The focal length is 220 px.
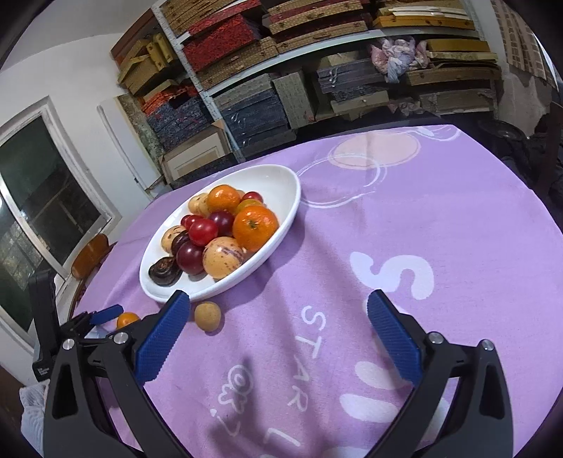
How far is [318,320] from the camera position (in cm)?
15.3

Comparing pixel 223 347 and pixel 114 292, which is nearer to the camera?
pixel 223 347

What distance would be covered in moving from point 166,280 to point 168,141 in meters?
1.668

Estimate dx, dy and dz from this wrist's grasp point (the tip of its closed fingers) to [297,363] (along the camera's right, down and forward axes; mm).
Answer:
(12, 54, 1)

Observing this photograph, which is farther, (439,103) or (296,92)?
(296,92)

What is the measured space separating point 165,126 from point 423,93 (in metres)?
1.812

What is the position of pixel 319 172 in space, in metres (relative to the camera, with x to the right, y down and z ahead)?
(0.065, -0.093, 0.326)

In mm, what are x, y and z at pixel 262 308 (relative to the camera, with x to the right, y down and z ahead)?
(-14, 68, 185)

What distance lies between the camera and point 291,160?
0.408 m

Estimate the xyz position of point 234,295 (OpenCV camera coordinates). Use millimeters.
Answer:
(-45, 64, 210)

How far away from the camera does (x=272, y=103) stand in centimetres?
116.2

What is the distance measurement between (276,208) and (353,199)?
9.9 cm

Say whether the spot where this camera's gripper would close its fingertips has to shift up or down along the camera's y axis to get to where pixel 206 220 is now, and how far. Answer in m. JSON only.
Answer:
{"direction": "up", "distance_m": 0.049}

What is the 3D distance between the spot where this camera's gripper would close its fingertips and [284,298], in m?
0.052

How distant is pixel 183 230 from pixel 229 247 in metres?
0.126

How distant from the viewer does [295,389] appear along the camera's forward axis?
0.120m

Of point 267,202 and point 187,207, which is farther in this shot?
point 187,207

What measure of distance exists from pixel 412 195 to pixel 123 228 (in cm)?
162.8

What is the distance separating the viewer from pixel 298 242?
226 mm

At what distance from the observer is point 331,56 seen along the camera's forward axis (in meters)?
0.894

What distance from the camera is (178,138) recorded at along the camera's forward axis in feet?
4.831

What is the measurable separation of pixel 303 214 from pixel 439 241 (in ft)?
0.511

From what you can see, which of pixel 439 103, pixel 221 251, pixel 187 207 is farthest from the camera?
pixel 439 103

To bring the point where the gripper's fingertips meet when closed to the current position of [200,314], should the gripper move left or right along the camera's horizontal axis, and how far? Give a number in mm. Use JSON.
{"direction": "left", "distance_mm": 72}

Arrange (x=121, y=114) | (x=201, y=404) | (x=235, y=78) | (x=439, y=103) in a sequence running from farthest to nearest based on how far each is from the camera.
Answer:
(x=121, y=114)
(x=235, y=78)
(x=439, y=103)
(x=201, y=404)

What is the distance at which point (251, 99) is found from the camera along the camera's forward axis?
115.7cm

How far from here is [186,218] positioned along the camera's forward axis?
0.314 metres
